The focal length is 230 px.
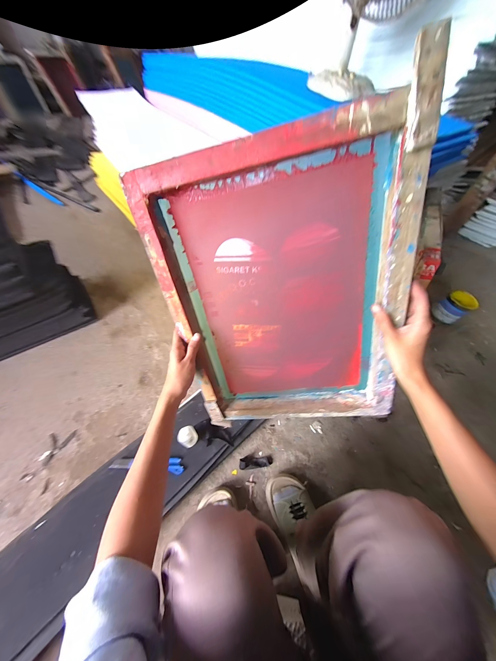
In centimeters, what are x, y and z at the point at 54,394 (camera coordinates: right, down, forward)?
(-60.4, 19.9, 70.6)

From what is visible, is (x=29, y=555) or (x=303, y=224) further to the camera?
(x=29, y=555)

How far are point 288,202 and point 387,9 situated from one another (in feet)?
2.075

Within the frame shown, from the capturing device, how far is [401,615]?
0.221m

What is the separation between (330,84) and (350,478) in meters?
1.022

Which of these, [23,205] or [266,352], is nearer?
[266,352]

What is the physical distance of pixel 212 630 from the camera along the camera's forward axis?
1.323 ft

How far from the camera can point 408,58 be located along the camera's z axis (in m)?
0.596

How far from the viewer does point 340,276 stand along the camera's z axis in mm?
346

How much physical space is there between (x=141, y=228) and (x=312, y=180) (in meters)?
0.238

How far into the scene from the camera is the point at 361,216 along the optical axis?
0.299m

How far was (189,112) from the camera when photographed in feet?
4.124

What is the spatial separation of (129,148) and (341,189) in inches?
61.84

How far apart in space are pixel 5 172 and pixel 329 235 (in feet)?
7.734

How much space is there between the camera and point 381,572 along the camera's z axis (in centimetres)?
23.4

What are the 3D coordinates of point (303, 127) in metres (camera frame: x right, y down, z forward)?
(0.058, -0.212, 0.236)

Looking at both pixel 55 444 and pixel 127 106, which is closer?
pixel 55 444

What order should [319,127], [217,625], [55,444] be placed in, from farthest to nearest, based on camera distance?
[55,444], [217,625], [319,127]

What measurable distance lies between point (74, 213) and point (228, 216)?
1.533m

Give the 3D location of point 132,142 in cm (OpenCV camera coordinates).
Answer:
(-66.4, -108.6, 130.3)

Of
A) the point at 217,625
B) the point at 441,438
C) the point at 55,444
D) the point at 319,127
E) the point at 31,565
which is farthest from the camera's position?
the point at 55,444

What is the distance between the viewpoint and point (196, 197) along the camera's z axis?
316 mm

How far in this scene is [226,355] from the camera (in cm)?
44.6
